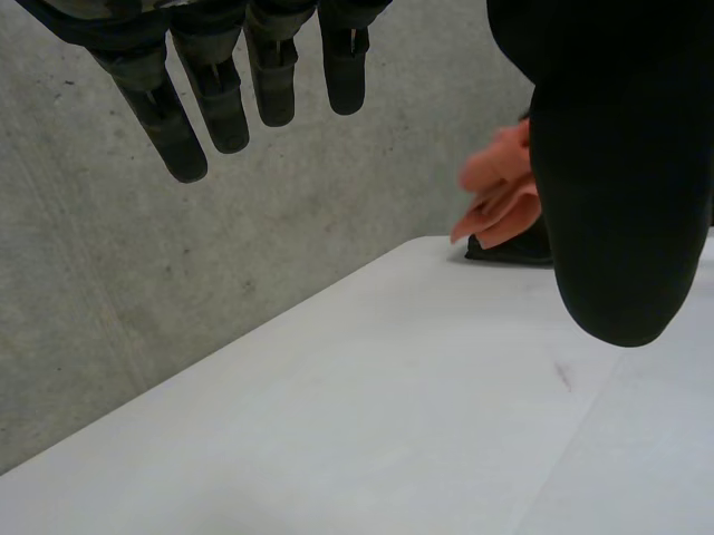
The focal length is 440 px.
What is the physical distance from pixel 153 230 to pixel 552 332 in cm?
55.4

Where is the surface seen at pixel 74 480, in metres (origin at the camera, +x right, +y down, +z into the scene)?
(-0.308, 0.228, 0.470)

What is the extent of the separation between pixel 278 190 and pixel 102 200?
28.4 centimetres

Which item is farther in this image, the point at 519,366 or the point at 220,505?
the point at 519,366

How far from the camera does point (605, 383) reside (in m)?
0.38

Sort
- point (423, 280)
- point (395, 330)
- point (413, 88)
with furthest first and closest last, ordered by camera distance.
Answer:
point (413, 88)
point (423, 280)
point (395, 330)

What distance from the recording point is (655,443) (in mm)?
312

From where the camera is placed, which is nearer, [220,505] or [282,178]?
[220,505]

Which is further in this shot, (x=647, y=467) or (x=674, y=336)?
(x=674, y=336)

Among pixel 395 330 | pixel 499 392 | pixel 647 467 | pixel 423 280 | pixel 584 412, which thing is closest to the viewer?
pixel 647 467

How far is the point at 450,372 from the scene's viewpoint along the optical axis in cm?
46.4

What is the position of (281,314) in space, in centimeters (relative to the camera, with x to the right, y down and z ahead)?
(-13.8, 7.9, 79.1)

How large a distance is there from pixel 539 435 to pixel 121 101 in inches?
25.59

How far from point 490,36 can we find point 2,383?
1332 mm

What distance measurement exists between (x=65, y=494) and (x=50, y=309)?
0.757ft

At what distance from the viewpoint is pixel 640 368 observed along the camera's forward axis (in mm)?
388

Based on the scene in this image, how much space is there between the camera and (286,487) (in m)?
0.37

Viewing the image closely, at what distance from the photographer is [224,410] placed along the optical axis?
51.9 centimetres

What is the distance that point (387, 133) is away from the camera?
0.96m

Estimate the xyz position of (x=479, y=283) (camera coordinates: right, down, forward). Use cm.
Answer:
(18.3, 1.9, 66.3)

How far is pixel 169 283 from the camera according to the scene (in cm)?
65.8

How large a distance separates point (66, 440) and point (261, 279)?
35.8 centimetres

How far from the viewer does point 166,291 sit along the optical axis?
2.155 ft
